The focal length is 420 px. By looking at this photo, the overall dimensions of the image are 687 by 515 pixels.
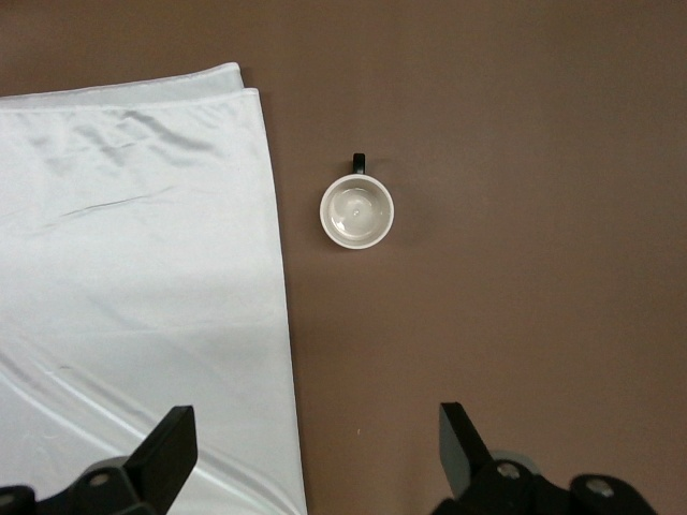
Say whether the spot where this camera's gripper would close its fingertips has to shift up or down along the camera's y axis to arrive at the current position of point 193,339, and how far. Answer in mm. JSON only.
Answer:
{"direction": "down", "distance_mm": 64}

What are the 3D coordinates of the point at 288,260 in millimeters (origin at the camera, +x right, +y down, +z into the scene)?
(-86, 1, 624)

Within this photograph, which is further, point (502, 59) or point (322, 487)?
point (322, 487)

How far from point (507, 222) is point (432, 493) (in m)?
0.441

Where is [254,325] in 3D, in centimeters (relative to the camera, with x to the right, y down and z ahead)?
(-13.8, 10.1, 63.3)

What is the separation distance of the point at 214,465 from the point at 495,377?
463mm

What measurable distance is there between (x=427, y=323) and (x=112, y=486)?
22.06 inches

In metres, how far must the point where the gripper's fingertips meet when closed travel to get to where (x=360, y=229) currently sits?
0.463

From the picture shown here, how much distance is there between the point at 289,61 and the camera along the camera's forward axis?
59.5cm

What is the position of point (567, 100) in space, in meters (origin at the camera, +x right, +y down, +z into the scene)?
(0.319, -0.229, 0.592)

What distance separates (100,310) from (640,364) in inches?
32.74

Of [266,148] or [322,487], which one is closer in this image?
[266,148]

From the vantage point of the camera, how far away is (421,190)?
610mm

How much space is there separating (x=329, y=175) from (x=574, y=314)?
0.425 m

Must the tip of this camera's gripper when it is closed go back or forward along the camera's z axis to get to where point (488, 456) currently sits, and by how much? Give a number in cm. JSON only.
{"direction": "back", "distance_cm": 4.9}

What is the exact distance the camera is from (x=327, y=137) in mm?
605

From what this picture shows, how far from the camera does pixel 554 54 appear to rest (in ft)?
1.924

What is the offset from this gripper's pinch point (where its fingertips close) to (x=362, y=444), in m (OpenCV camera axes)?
(0.037, 0.232, 0.487)

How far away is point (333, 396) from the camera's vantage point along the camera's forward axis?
2.111ft

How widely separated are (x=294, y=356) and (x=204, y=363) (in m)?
0.140

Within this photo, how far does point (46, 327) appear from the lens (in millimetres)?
638

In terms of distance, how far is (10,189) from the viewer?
0.617 metres

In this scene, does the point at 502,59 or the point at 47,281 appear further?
the point at 47,281

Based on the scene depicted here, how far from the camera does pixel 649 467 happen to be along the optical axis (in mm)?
645

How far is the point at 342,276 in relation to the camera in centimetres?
62.5
